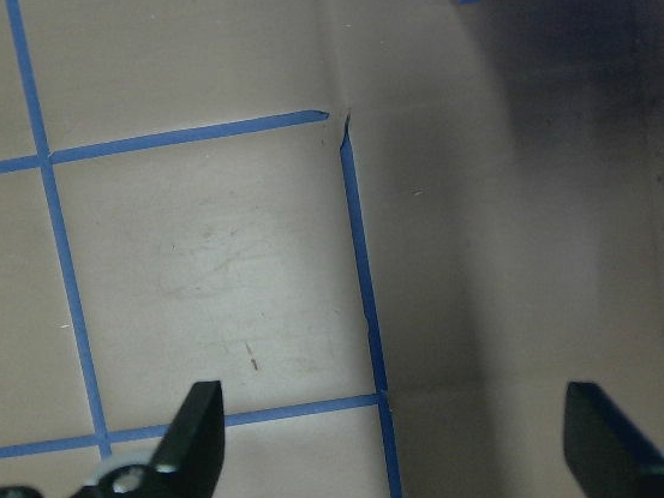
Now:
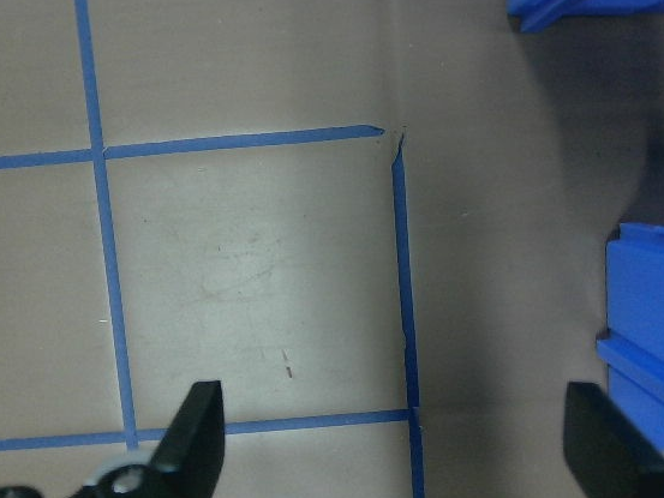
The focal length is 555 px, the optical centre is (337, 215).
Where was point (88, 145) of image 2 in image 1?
[33, 151]
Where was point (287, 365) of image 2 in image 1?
[252, 357]
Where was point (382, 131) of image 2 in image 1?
[327, 115]
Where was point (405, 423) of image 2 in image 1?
[375, 407]
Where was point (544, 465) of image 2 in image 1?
[518, 439]
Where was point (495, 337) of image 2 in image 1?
[458, 315]
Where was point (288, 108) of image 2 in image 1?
[230, 99]
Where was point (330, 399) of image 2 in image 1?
[298, 388]
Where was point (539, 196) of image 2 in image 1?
[491, 168]
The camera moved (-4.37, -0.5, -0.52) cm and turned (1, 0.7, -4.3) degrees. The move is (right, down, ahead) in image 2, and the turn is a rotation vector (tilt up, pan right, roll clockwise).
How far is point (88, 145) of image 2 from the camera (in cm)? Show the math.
Same point in image 1: (33, 151)
Lens distortion: small
With the camera's turn undone = (33, 151) rotated by (-1, -0.7, 4.3) degrees = (30, 137)
Disparity in x = 30 − 88 = -58 px
Pixels from centre = 30 − 337 = -307 px
Depth = (focal length × move right − pixels from centre × move ahead) / disparity = (555 × (-4.37) − (-307) × (-0.52)) / (-58) = (-2425.35 − 159.64) / (-58) = -2584.99 / (-58) = 44.6 cm
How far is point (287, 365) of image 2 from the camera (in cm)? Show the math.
Same point in image 1: (252, 357)
Lens distortion: small
With the camera's turn undone = (252, 357) rotated by (-1, -0.7, 4.3) degrees = (234, 361)
Disparity in x = 234 − 287 = -53 px
Pixels from centre = 234 − 337 = -103 px
Depth = (focal length × move right − pixels from centre × move ahead) / disparity = (555 × (-4.37) − (-103) × (-0.52)) / (-53) = (-2425.35 − 53.56) / (-53) = -2478.91 / (-53) = 46.8 cm
